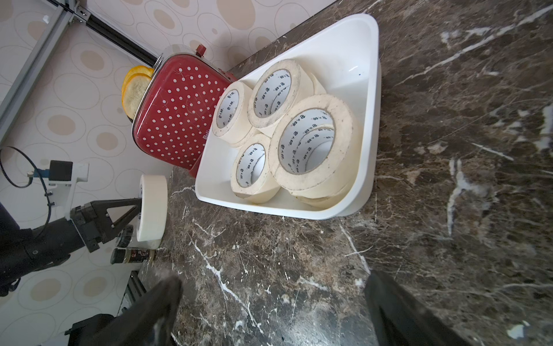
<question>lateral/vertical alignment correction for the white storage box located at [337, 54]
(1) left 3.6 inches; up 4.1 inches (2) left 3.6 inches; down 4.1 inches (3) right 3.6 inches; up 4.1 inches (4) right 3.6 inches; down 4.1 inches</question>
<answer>(3)</answer>
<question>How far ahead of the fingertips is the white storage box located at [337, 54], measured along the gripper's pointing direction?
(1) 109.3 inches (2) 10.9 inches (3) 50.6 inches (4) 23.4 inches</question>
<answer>(2)</answer>
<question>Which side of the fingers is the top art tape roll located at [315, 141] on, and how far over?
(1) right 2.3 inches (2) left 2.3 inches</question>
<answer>(1)</answer>
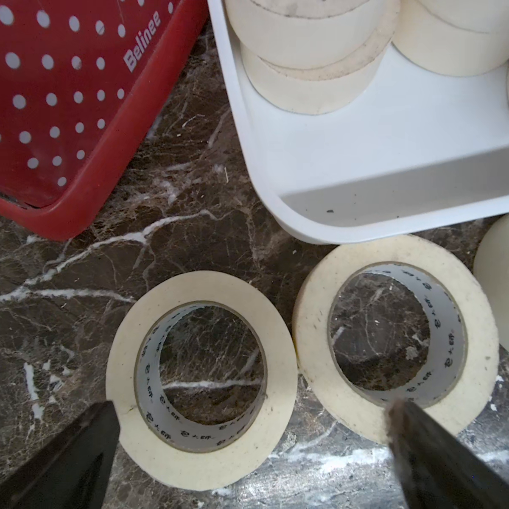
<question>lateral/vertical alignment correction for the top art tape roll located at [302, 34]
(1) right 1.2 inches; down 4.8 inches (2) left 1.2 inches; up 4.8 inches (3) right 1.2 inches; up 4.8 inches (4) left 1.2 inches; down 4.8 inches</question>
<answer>(3)</answer>
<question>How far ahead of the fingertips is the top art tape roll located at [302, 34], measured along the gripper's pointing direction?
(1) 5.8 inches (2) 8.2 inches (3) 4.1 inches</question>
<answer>(1)</answer>
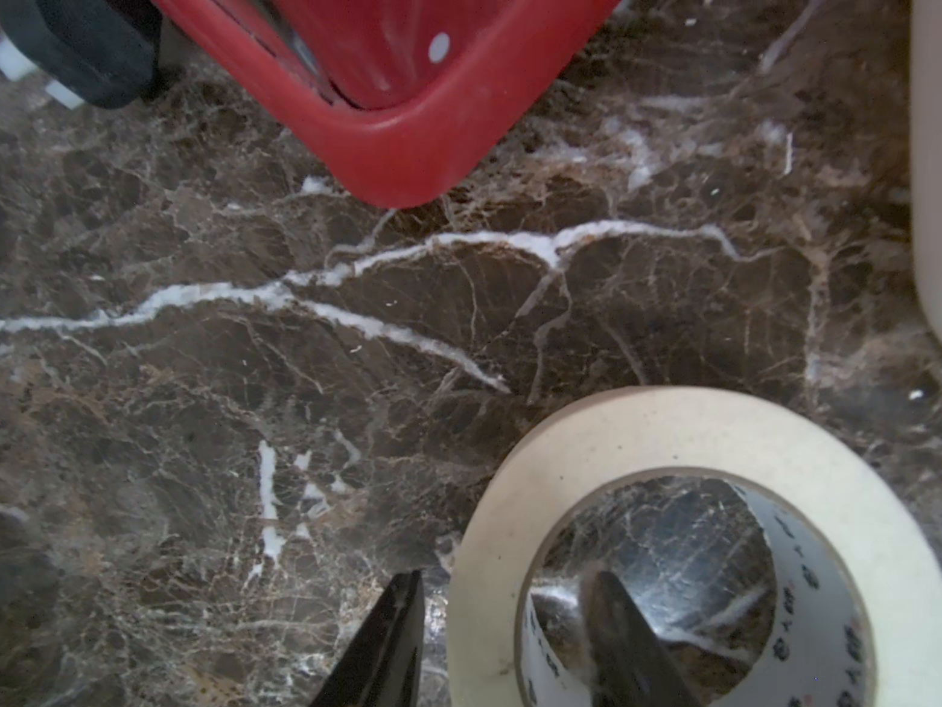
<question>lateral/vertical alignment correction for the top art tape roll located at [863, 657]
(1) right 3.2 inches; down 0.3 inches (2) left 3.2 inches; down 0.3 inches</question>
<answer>(1)</answer>
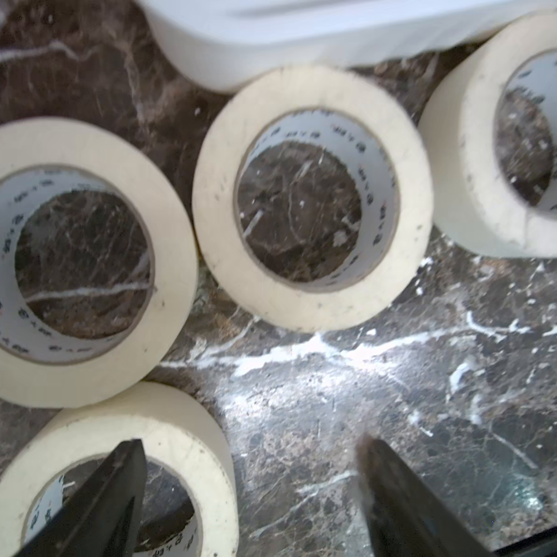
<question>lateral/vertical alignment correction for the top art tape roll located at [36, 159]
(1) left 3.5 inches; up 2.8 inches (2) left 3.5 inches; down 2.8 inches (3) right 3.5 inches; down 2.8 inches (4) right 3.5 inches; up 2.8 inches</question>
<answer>(1)</answer>
